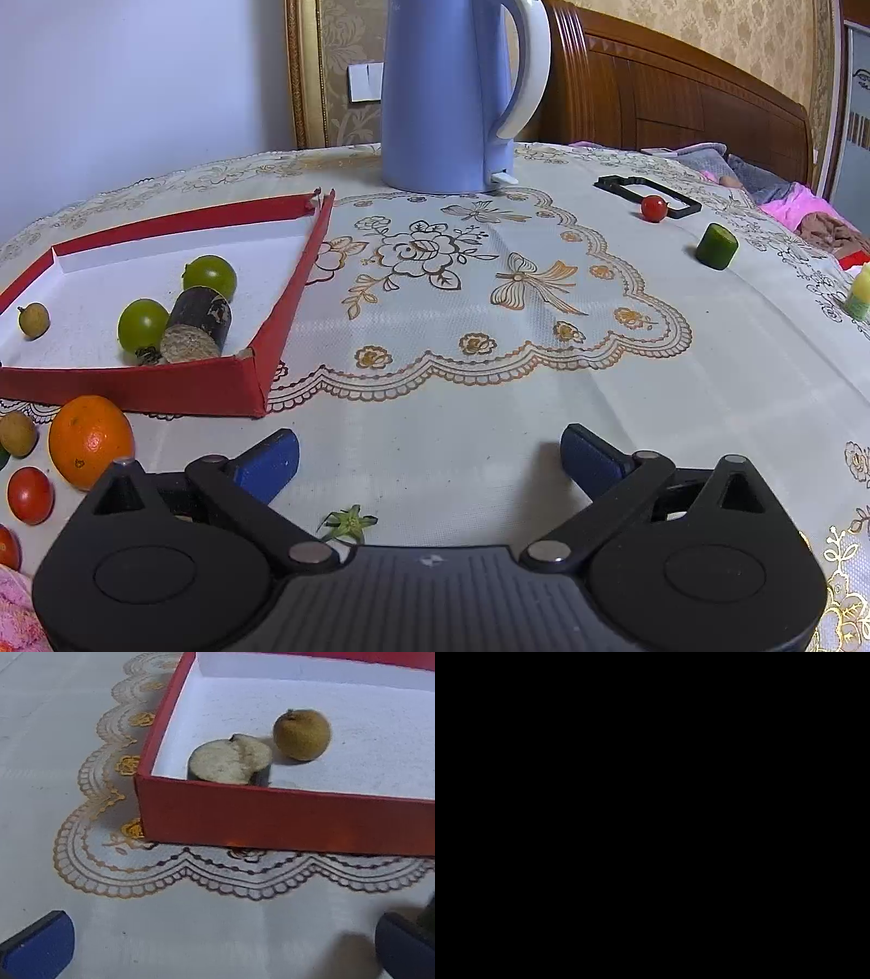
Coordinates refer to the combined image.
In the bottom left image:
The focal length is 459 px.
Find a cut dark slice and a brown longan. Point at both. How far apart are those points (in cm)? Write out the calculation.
Cut dark slice: pixel (231, 765), depth ≈ 17.7 cm
Brown longan: pixel (301, 734), depth ≈ 22.2 cm
Offset in the image plane ≈ 4.0 cm
Depth offset = 22.2 − 17.7 = 4.5 cm
Total distance = √(offset in the image plane² + depth offset²) = √(4.0² + 4.5²) = 6.0 cm
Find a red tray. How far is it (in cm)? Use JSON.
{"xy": [410, 825], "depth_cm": 17.1}
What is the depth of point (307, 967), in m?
0.143
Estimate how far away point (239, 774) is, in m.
0.176
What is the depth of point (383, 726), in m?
0.271
